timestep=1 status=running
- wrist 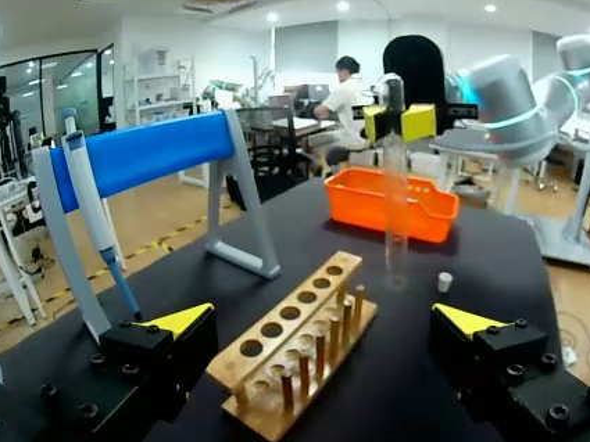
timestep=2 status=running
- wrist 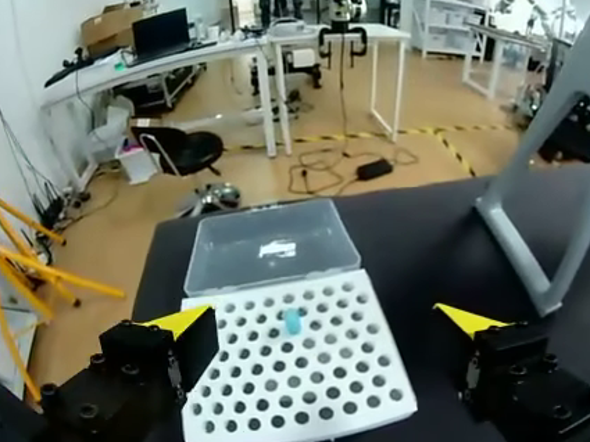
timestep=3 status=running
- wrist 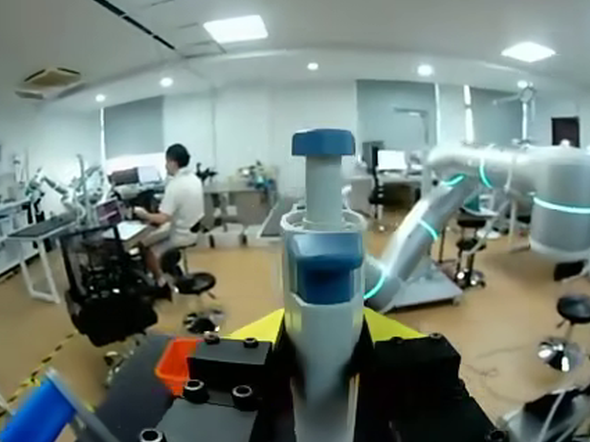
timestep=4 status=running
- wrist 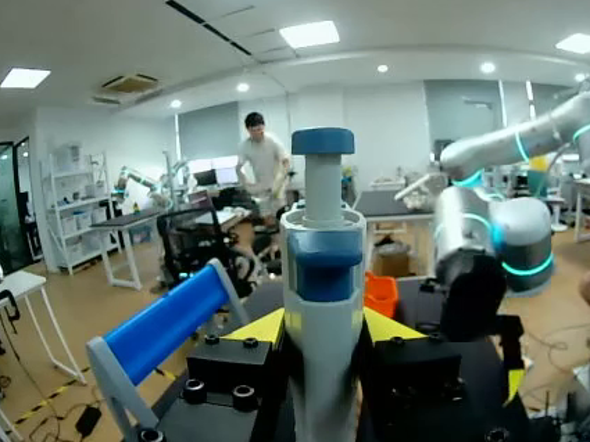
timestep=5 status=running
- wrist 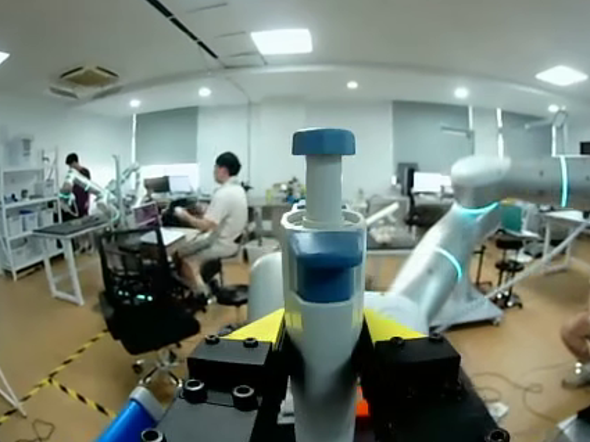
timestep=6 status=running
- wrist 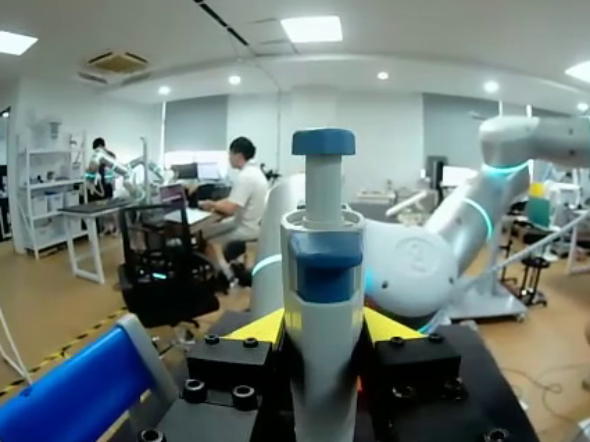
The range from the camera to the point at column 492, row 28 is 198.8 centimeters.
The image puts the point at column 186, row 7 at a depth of 204.6 centimeters.
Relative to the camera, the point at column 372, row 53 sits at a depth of 324.7 centimeters.
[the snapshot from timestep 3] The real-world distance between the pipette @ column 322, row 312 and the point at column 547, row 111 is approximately 719.8 centimeters.
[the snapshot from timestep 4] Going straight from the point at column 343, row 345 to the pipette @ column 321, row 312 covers 1.4 centimeters.
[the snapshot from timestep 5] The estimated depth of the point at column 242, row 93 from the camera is 459.0 centimeters.
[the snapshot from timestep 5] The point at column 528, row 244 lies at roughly 346.6 centimeters from the camera.
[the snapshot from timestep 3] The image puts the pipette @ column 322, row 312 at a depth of 8.0 centimeters.
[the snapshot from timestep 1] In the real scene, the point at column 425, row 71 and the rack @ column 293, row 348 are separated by 32.3 centimeters, point to point.
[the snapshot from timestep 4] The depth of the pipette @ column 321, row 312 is 7.9 centimeters.
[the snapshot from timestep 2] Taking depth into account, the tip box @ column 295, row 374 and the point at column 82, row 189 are 227.8 centimeters apart.
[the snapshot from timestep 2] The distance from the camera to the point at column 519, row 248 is 24.8 centimeters.
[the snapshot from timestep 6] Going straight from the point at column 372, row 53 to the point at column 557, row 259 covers 385.2 centimeters.
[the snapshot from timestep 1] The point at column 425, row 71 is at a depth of 26.4 centimeters.
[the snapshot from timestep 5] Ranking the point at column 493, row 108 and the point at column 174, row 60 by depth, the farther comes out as the point at column 493, row 108.
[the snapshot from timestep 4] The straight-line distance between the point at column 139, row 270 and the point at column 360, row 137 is 428.0 centimeters.
